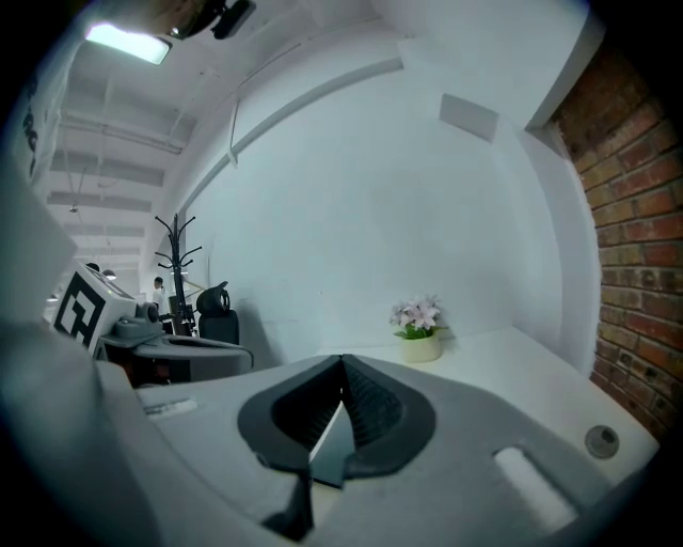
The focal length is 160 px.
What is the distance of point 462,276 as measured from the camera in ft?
1.65

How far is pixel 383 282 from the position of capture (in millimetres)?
610

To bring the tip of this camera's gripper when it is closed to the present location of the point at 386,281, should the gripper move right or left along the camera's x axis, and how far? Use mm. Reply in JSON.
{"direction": "right", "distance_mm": 169}

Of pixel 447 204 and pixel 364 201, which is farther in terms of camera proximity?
pixel 364 201

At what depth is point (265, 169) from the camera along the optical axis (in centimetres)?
84.3

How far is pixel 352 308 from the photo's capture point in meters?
0.66

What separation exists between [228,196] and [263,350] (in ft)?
3.68

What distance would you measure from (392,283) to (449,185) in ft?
1.44

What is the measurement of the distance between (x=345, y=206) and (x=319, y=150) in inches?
14.54

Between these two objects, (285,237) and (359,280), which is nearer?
(359,280)

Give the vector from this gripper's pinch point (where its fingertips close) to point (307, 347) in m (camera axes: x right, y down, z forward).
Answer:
(-0.176, 0.316, 0.643)

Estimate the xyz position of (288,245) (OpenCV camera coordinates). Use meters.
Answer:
(-0.279, -0.141, 0.774)

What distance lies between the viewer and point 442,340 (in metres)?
0.53

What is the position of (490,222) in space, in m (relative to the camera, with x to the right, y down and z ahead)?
(0.527, -0.183, 0.452)

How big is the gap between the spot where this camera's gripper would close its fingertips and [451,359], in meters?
0.49

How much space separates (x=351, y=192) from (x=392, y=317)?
20.74 inches

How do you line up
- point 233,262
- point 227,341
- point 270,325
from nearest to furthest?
point 227,341 → point 270,325 → point 233,262

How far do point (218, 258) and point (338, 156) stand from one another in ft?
3.60

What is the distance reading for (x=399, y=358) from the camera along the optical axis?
1.640ft

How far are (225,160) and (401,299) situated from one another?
1.65 m

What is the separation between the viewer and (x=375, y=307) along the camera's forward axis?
2.049 ft

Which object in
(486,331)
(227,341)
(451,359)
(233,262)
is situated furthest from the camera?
(233,262)

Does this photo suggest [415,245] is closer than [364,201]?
Yes

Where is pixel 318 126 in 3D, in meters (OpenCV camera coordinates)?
(-0.144, -0.810, 0.703)

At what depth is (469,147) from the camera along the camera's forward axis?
45.2 cm

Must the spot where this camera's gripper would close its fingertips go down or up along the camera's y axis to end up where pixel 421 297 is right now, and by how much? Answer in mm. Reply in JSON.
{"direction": "down", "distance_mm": 36}

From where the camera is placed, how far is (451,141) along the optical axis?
476mm
